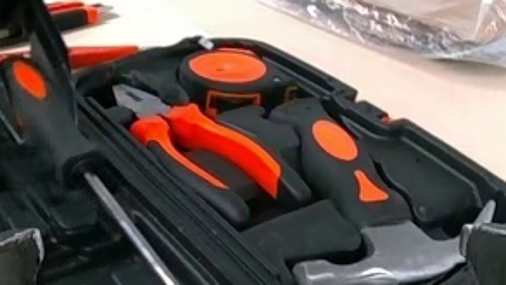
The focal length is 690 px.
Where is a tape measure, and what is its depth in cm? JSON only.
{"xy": [228, 78], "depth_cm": 38.5}
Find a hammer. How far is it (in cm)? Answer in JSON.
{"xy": [406, 256], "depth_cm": 28.1}
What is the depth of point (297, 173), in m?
0.341
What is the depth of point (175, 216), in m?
0.293
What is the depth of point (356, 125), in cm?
37.0
